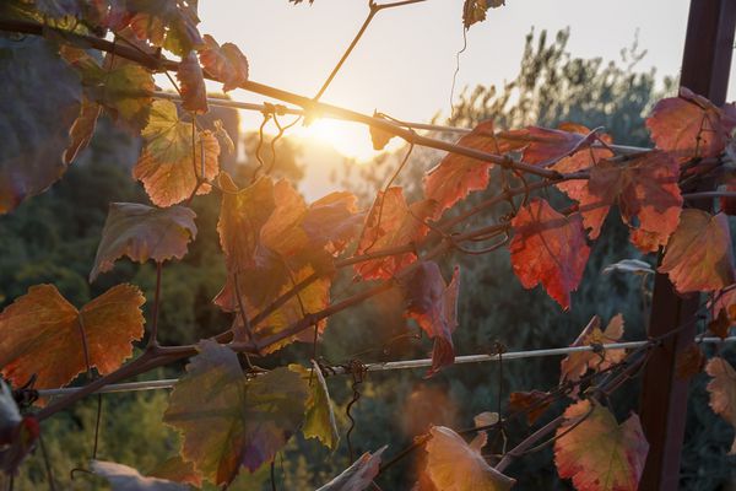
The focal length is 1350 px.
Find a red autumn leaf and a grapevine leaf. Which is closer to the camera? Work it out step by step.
Red autumn leaf: at (548, 249), depth ≈ 130.4 cm
Grapevine leaf: at (233, 413), depth ≈ 104.0 cm
Compare the depths: 104.0 < 130.4
Closer: grapevine leaf
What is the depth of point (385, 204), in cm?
130.3
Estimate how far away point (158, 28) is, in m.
1.017
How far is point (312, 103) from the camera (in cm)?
111.6
